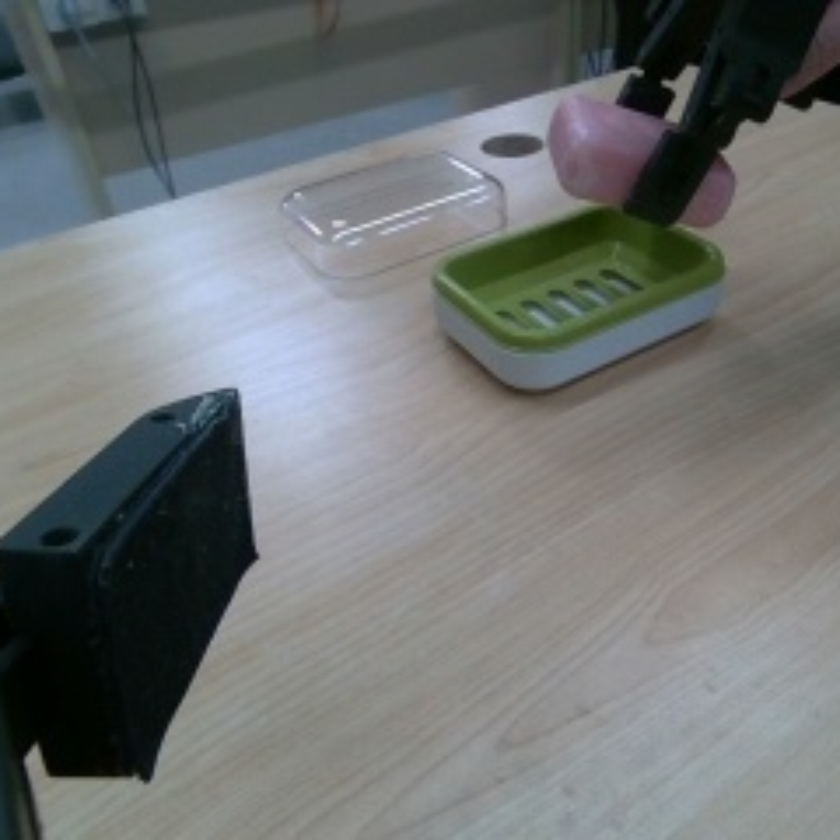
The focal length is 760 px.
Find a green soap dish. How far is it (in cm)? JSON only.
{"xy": [579, 288], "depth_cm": 38.6}
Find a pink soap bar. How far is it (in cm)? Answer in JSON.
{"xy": [603, 134], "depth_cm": 31.5}
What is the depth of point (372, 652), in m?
0.26
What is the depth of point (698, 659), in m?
0.24
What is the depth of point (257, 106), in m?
1.41
